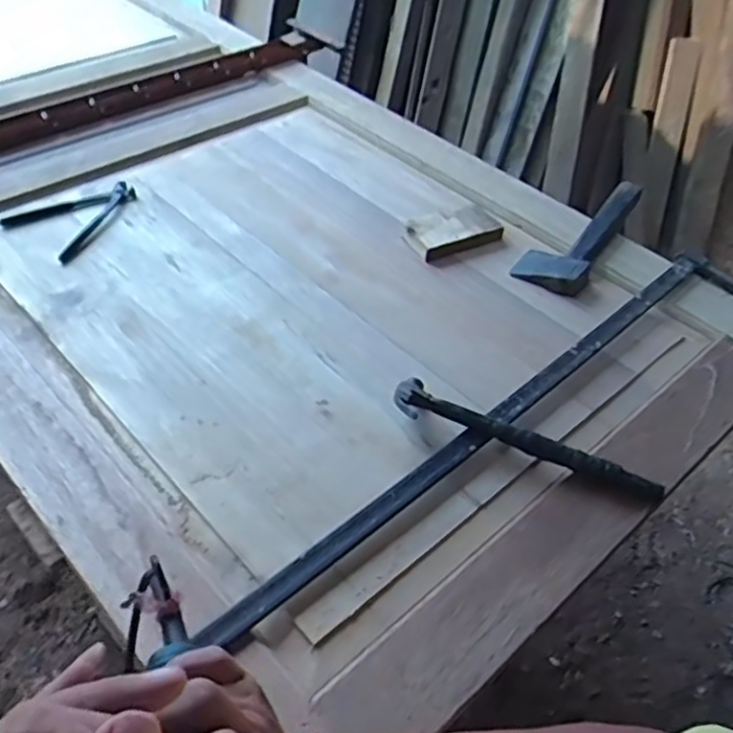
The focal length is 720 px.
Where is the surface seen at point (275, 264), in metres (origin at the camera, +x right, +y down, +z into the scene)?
(-0.142, -0.159, 1.114)

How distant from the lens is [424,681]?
2.265ft

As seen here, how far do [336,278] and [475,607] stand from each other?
0.552 m

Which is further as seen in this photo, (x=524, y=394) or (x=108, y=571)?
(x=524, y=394)

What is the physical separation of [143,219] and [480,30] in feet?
5.614

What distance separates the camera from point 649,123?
2.339m

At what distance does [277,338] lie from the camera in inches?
39.50

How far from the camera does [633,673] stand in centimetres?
155.8

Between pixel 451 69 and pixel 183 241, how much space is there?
5.248 ft

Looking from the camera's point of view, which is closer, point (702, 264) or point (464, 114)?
point (702, 264)

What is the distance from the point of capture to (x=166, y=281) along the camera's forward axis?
108.1 cm

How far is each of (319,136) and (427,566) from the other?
942 mm

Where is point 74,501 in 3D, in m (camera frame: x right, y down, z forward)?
(-0.323, 0.150, 0.791)

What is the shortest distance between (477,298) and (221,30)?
1079mm

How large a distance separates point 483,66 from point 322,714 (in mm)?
2199

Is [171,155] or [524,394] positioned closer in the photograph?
[524,394]

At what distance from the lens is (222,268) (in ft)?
3.573

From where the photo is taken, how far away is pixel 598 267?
3.733ft

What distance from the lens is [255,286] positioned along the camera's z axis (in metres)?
1.074

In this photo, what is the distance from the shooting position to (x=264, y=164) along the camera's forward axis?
1.313 m

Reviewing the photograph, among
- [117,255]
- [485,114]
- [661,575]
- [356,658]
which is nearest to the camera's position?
[356,658]

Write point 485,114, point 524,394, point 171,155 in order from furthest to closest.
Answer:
point 485,114 → point 171,155 → point 524,394

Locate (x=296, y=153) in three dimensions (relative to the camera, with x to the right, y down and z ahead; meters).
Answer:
(-0.131, -0.397, 1.337)
